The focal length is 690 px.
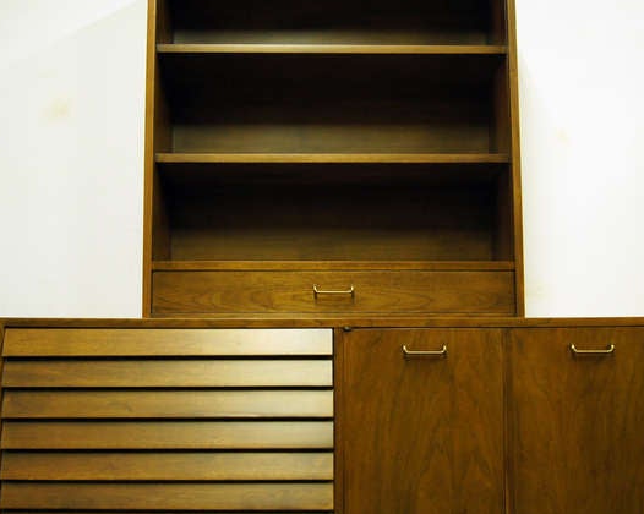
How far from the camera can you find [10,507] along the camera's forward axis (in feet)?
5.04

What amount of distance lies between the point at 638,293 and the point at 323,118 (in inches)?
42.8

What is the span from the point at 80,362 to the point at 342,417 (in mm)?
611

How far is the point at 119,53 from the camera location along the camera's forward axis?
7.20 feet

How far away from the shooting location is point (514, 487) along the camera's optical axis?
1.54 meters

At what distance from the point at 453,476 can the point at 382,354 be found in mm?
321

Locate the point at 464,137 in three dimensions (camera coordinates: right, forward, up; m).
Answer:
(0.43, 2.07, 0.35)

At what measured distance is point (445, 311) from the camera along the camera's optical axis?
1.77 meters

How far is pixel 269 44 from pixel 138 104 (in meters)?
0.45

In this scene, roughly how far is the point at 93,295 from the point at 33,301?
0.59 ft

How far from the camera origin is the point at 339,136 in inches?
82.0

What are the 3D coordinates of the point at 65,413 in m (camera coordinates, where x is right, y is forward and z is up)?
(-0.58, 1.56, -0.35)

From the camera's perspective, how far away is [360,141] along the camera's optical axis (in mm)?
2078

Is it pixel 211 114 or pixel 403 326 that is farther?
pixel 211 114

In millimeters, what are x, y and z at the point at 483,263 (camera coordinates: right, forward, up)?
(416, 1775, -18)

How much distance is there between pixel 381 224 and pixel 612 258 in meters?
0.72

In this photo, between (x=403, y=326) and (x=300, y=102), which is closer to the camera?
(x=403, y=326)

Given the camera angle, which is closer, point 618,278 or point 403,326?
point 403,326

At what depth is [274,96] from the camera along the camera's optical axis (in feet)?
6.87

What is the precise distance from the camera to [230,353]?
5.17 ft

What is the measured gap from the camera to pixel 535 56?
7.13 ft
